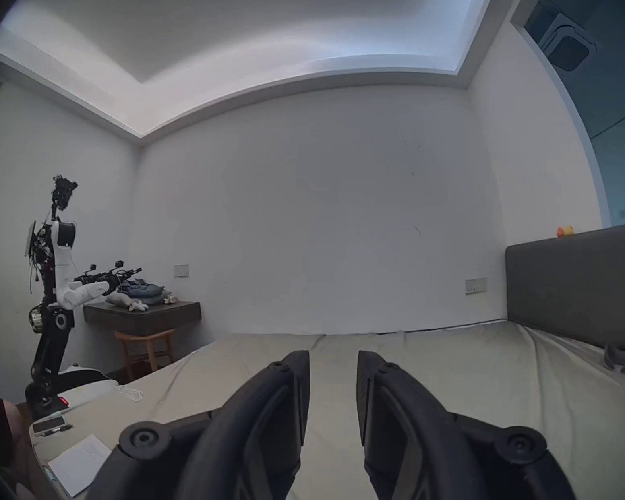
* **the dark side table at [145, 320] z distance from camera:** 1.10 meters.
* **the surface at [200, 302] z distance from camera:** 1.64 meters.
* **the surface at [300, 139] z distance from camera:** 1.58 meters.
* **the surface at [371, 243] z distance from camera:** 1.42 meters.
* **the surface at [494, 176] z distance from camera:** 1.27 meters.
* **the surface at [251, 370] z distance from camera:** 0.93 meters.
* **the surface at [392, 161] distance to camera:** 1.44 meters.
